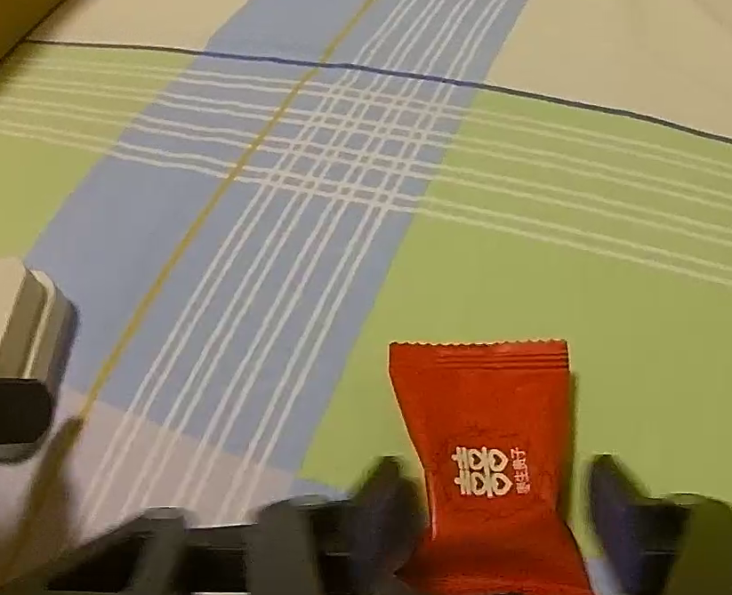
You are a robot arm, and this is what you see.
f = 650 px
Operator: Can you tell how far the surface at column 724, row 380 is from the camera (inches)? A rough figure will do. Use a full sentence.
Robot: In camera coordinates, the surface at column 724, row 380 has a depth of 7 inches.
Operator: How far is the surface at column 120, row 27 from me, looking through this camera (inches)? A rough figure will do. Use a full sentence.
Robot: The image puts the surface at column 120, row 27 at a depth of 13 inches.
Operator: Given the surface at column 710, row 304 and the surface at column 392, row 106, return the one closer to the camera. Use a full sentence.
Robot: Of the two, the surface at column 710, row 304 and the surface at column 392, row 106, the one nearest the camera is the surface at column 710, row 304.
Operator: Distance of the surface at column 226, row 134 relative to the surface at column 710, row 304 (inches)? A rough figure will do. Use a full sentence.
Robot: Going straight from the surface at column 710, row 304 to the surface at column 226, row 134 covers 8 inches.
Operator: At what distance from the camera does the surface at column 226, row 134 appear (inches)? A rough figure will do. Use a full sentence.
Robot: The distance from the camera to the surface at column 226, row 134 is 10 inches.
